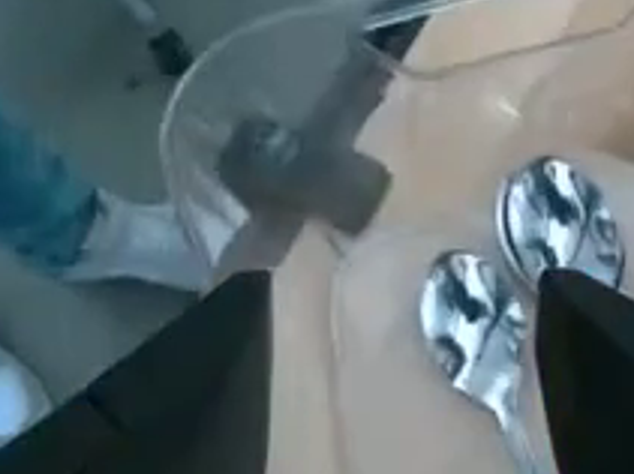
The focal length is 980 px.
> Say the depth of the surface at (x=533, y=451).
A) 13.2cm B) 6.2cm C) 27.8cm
C
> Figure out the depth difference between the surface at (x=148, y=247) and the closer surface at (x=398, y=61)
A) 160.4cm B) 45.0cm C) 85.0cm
C
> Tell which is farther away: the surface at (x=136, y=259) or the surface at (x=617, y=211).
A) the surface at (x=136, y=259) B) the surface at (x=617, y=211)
A
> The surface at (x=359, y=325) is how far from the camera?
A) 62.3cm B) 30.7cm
B
